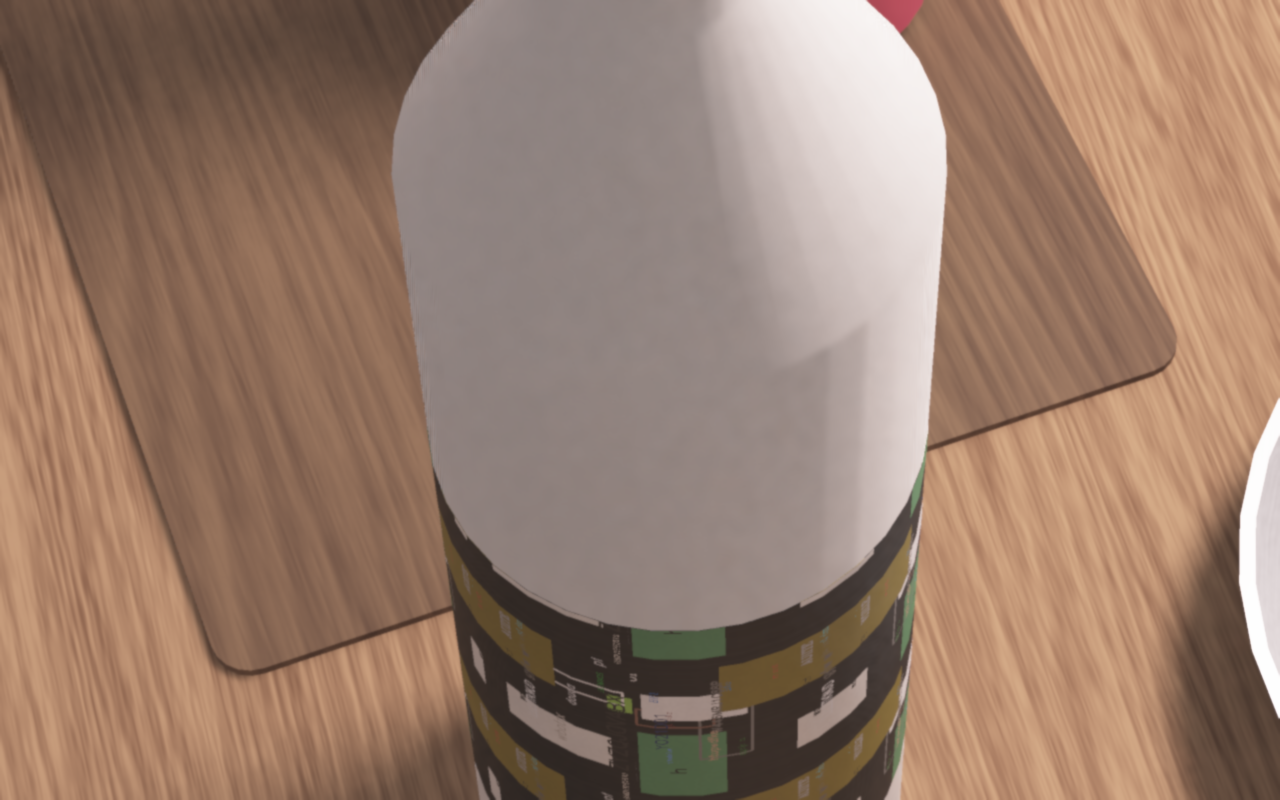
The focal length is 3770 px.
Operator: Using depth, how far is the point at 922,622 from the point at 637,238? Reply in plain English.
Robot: About 27.1 centimetres apart.
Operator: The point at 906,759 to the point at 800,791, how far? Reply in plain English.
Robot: About 9.7 centimetres.
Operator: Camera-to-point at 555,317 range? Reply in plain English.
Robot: I'd estimate 57.3 centimetres.
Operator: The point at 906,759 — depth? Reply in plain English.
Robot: Around 79.9 centimetres.
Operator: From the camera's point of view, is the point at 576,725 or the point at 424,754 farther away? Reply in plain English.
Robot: The farther one is the point at 424,754.
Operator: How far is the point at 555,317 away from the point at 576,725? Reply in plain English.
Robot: Approximately 12.9 centimetres.
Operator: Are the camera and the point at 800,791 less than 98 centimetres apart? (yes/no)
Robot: Yes.
